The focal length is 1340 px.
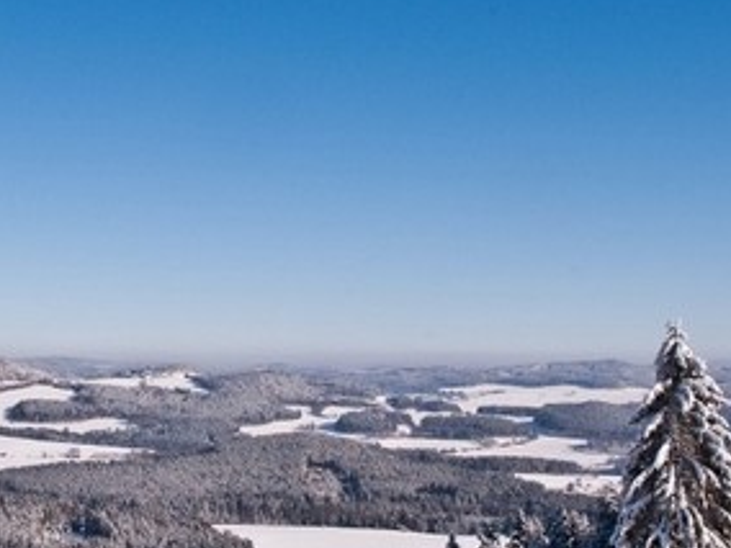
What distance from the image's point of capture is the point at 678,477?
34241mm

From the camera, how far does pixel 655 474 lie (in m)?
34.3

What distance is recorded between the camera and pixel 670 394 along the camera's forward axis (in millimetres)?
34673

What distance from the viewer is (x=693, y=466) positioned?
113 feet

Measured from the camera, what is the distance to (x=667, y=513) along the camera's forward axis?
112ft
